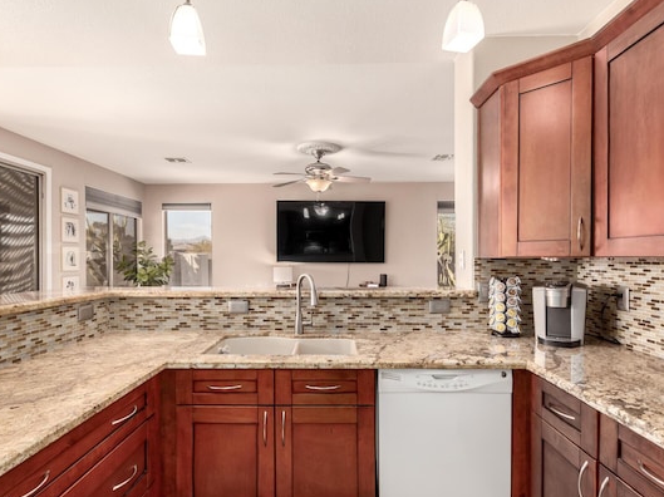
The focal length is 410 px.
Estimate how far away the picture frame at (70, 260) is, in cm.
434.4
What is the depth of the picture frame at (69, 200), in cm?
437.1
